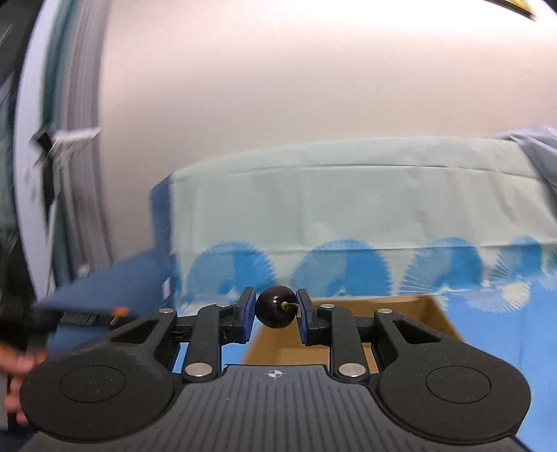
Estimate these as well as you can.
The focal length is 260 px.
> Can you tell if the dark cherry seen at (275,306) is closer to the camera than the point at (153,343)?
No
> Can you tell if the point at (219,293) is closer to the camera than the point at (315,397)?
No
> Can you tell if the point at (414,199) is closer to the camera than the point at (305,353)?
No
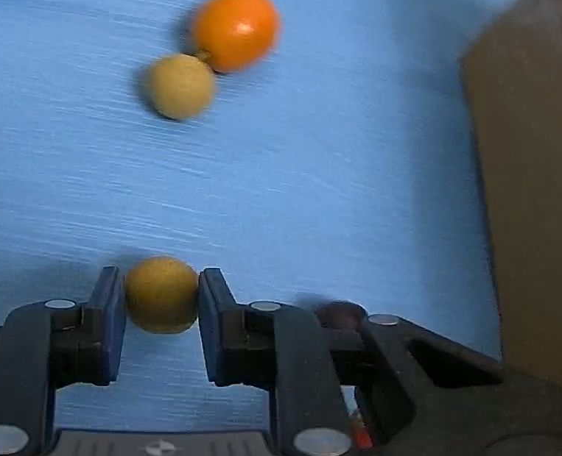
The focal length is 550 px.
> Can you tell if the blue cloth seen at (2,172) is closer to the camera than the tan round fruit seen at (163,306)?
No
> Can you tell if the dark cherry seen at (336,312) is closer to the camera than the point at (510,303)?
Yes
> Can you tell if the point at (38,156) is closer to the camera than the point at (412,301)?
Yes
